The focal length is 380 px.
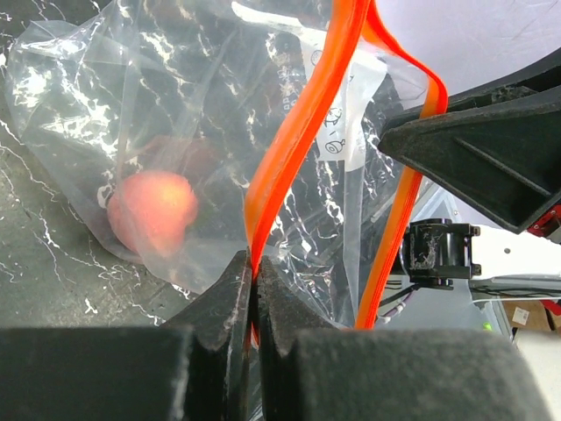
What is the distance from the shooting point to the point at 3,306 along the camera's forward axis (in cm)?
27.5

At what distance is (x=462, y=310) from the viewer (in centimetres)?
76.2

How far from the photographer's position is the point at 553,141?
0.17 meters

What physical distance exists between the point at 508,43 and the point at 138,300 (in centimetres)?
62.6

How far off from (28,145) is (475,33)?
24.89 inches

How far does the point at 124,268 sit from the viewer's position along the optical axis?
33.8 cm

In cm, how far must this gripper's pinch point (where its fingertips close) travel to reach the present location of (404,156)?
9.7

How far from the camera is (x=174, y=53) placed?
15.38 inches

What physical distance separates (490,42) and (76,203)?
624 mm

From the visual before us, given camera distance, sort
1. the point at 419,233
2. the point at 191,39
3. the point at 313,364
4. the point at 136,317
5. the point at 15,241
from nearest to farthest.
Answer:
the point at 313,364 < the point at 15,241 < the point at 136,317 < the point at 191,39 < the point at 419,233

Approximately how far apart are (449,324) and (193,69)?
635 millimetres

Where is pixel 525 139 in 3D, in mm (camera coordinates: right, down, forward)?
(107, -31, 172)

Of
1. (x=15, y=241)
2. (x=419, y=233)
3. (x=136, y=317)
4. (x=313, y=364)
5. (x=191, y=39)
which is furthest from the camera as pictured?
(x=419, y=233)

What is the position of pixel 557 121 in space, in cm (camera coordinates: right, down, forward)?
(11.5, -3.7, 16.3)

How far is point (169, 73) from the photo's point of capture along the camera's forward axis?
38.5 cm

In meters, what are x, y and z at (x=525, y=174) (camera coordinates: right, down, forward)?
(0.113, -0.016, 0.180)

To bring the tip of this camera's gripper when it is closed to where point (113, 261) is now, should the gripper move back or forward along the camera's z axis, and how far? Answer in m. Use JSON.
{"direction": "forward", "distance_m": 0.184}

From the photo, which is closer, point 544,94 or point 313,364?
point 313,364

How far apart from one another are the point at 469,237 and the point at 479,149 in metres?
0.31

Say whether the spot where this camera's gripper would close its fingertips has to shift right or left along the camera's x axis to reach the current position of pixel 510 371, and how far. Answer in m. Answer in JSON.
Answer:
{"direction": "right", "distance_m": 0.031}

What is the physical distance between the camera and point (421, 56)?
26.14 inches

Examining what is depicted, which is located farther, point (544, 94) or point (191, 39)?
point (191, 39)

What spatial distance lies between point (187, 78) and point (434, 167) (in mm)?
295

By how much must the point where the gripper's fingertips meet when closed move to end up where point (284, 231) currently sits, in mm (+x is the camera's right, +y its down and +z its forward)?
(15, 5, 321)

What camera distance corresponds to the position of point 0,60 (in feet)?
0.95

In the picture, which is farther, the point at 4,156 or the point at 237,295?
the point at 4,156

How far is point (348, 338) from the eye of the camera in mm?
34
